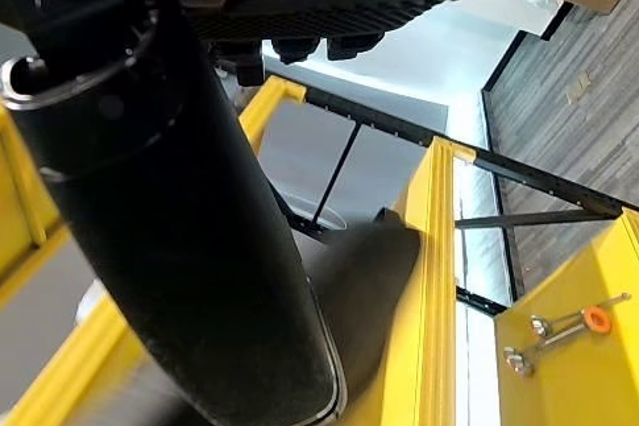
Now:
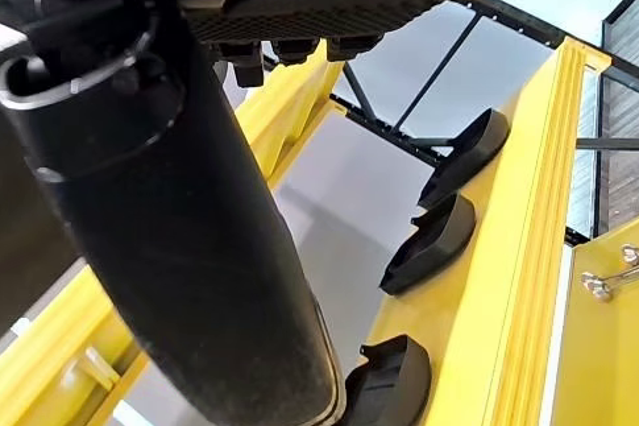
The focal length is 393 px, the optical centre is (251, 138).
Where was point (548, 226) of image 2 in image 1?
[432, 350]
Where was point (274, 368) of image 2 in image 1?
on the gripper
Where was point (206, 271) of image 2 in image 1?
on the gripper
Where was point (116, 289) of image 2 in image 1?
on the gripper
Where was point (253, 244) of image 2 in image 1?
on the gripper
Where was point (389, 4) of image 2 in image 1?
on the gripper
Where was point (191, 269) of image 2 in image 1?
on the gripper
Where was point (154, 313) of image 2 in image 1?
on the gripper
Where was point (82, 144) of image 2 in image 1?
on the gripper
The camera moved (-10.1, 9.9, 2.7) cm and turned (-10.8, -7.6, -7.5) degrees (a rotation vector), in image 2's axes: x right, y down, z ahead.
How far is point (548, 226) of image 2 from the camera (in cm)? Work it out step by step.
Same point in image 1: (432, 350)
Lens distortion: small
With the camera's turn undone = (432, 350) rotated by (10.8, 7.6, 7.5) degrees = (456, 296)
Shift in x = 456 − 548 = -92 px
Pixels from centre = 456 − 251 = 205 px
Depth = (focal length × move right − pixels from centre × move ahead) ÷ shift = (393 × (-10.1) − 205 × 2.7) ÷ (-92) = (-3969.3 − 553.5) ÷ (-92) = -4522.8 ÷ (-92) = 49.2 cm
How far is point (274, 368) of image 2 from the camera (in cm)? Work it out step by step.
Same point in image 1: it moves with the camera, so can't triangulate
Estimated depth ≈ 8.1 cm
